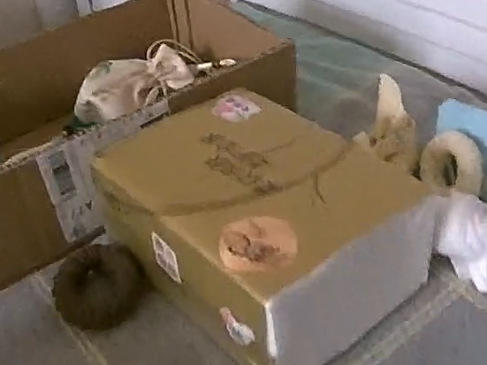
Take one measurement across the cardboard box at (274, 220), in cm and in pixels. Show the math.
Real size ≈ 13.7 cm
Edge pixels: (171, 117), (376, 322)
Size in the image = √((376 - 171)² + (322 - 117)²) = 290 px
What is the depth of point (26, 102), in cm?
43.2
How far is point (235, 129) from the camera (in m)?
0.309
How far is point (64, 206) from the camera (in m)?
0.332
